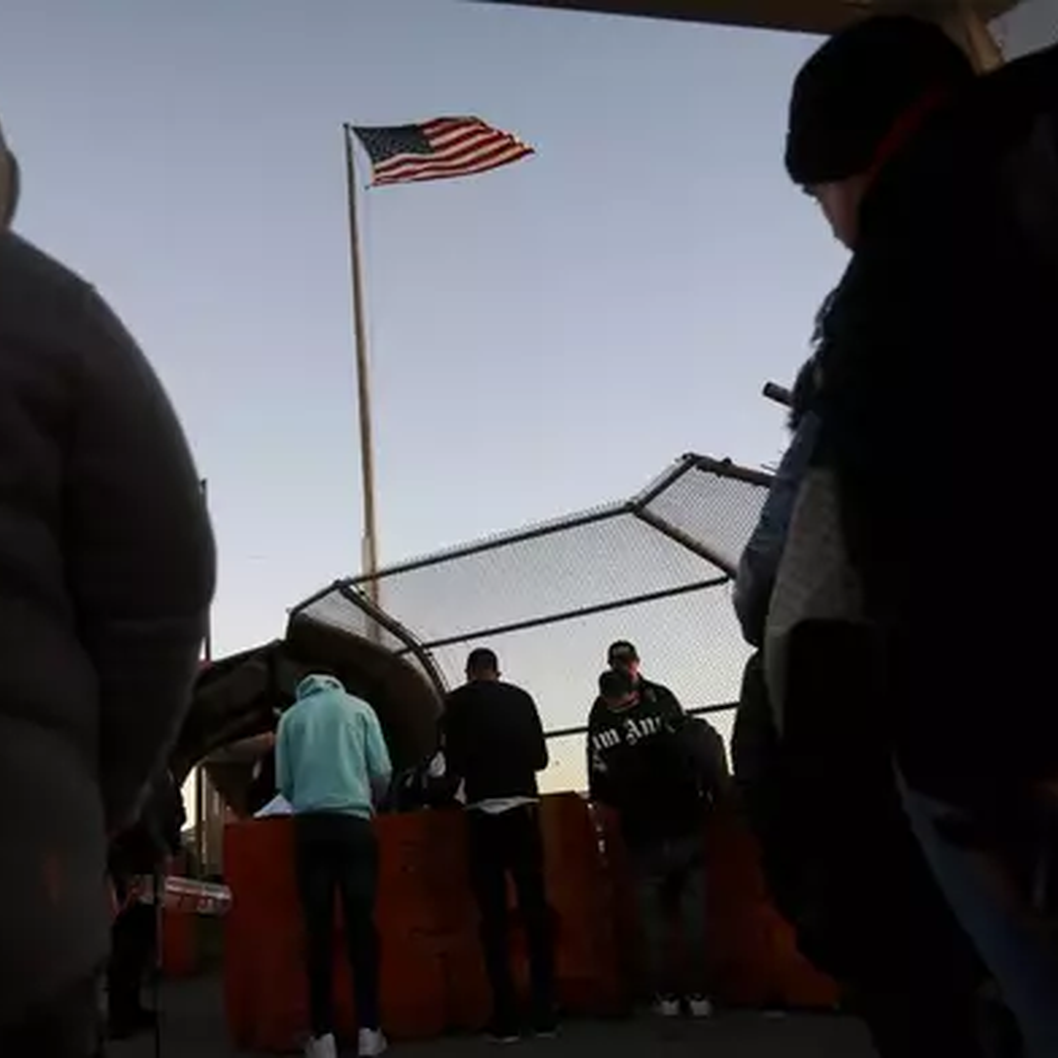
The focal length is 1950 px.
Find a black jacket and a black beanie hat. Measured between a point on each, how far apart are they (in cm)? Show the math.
Black jacket: pixel (999, 457), depth ≈ 194.3 cm
Black beanie hat: pixel (865, 93), depth ≈ 217.5 cm
Gap in the image plane ≈ 42.3 cm
Depth gap = 217.5 - 194.3 = 23.2 cm
Straight-line distance = sqrt(gap in the image plane^2 + depth gap^2) = sqrt(42.3^2 + 23.2^2) = 48.2 cm
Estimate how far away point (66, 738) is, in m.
2.070
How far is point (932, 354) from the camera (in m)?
1.970
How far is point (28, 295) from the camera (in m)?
2.129
